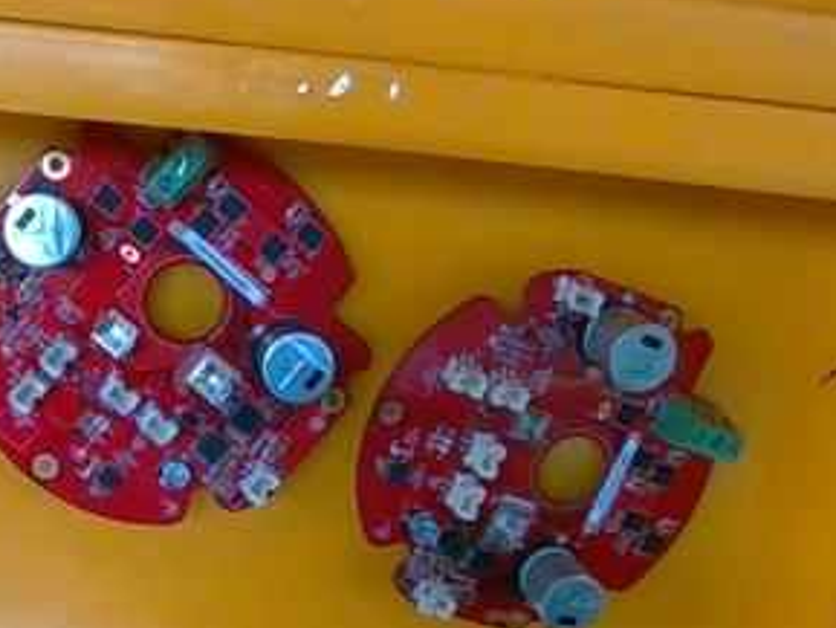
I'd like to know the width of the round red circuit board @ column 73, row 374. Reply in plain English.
91mm wide.
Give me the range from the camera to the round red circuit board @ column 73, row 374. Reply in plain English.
Somewhere near 260mm.
